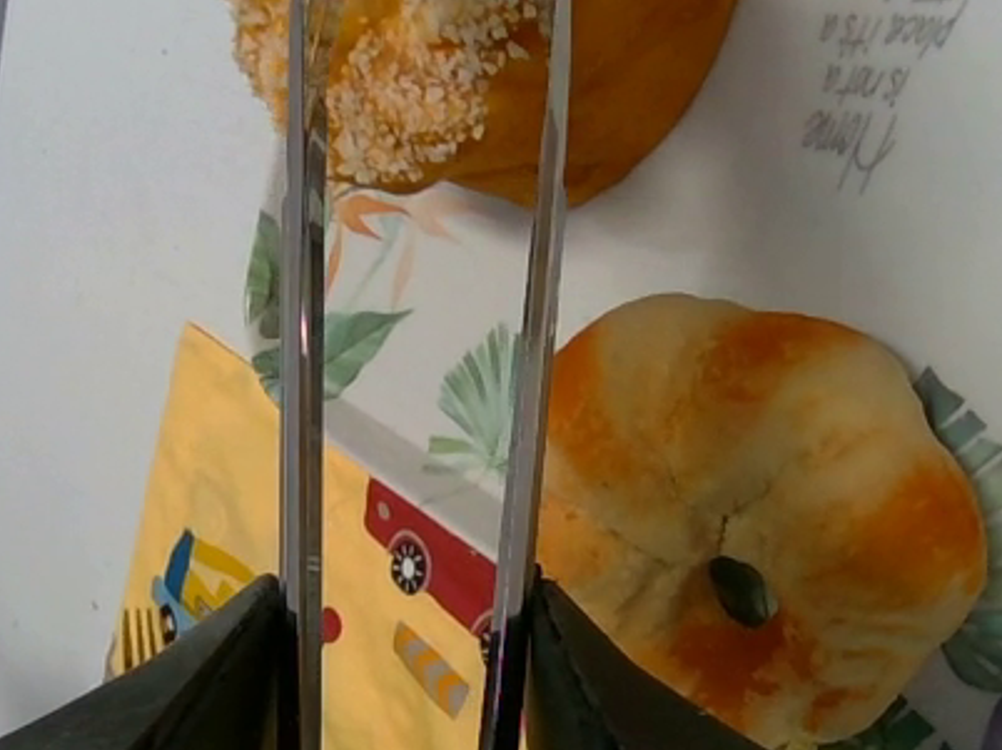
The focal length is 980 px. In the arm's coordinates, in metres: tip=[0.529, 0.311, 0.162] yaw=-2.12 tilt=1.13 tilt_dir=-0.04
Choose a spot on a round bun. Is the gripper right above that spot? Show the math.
Round bun: pixel (763, 514)
Going straight down, the gripper lands at: (735, 575)
Error right in the image ≈ 0.012 m
Error up in the image ≈ 0.013 m
Image right, in the arm's axes = (cos(yaw), sin(yaw)) = (cos(-2.12), sin(-2.12)) = (-0.522, -0.853)
Image up, in the arm's axes = (-sin(yaw), cos(yaw)) = (0.853, -0.522)
Move = error right · image right + error up · image up = 0.012 · (-0.522, -0.853) + 0.013 · (0.853, -0.522) = (0.005, -0.017) m
New position = tip + move = (0.529, 0.311) + (0.005, -0.017) = (0.534, 0.294) m
Distance to move = √(0.005² + (-0.017)²) = 0.018 m
Lined up (within 0.02 m)? 0.018 < 0.02, so yes
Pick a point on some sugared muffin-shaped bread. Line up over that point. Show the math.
Sugared muffin-shaped bread: pixel (646, 1)
Going straight down, the gripper lands at: (735, 575)
Error right in the image ≈ -0.015 m
Error up in the image ≈ 0.132 m
Image right, in the arm's axes = (cos(yaw), sin(yaw)) = (cos(-2.12), sin(-2.12)) = (-0.522, -0.853)
Image up, in the arm's axes = (-sin(yaw), cos(yaw)) = (0.853, -0.522)
Move = error right · image right + error up · image up = -0.015 · (-0.522, -0.853) + 0.132 · (0.853, -0.522) = (0.120, -0.056) m
New position = tip + move = (0.529, 0.311) + (0.120, -0.056) = (0.649, 0.255) m
Distance to move = √(0.120² + (-0.056)²) = 0.132 m
Lined up already (within 0.02 m)? 0.132 ≥ 0.02, so no
